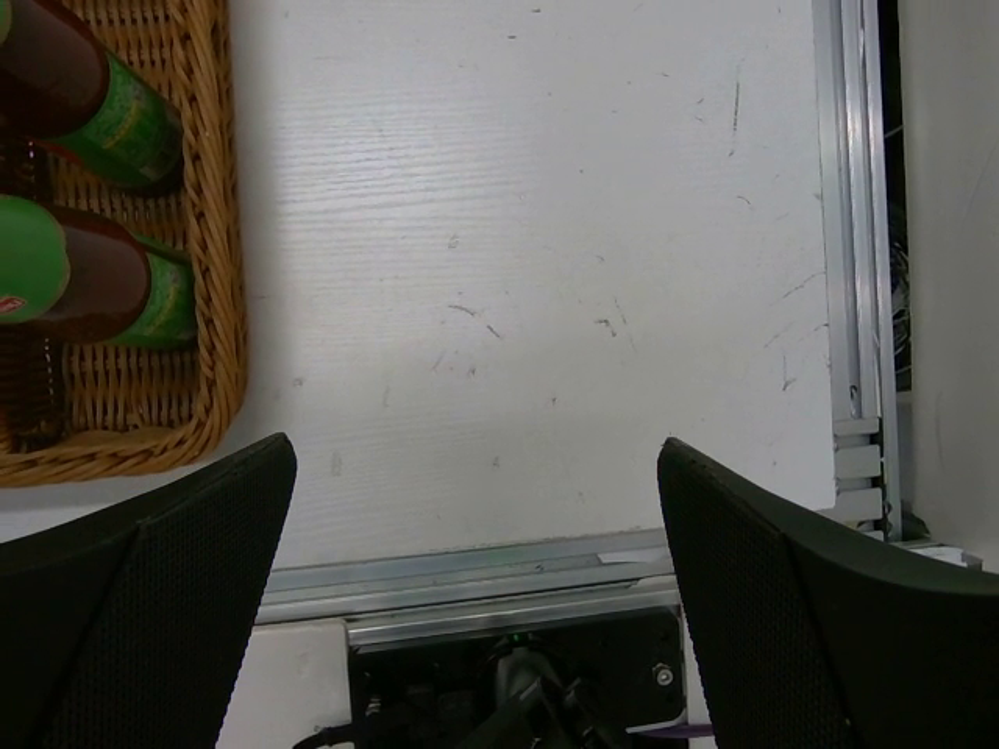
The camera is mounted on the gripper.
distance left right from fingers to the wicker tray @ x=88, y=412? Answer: Left by 21.6 centimetres.
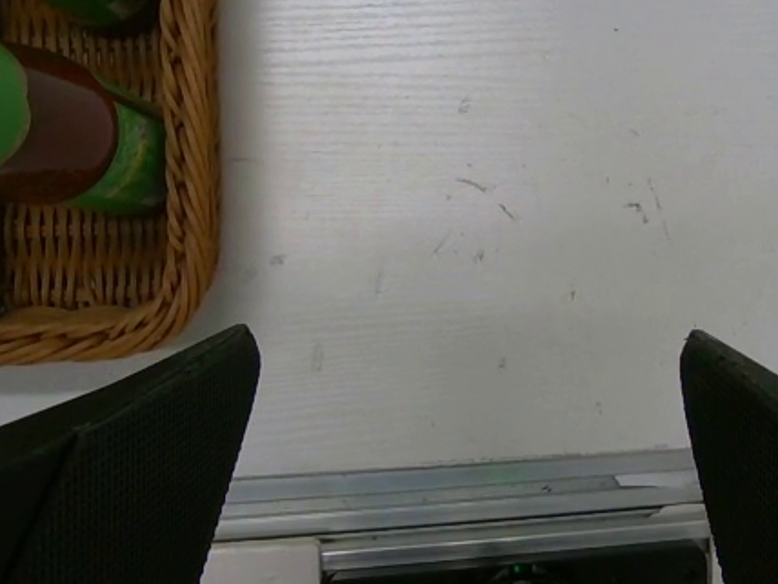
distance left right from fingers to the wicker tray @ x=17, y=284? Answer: Left by 21.5 centimetres.
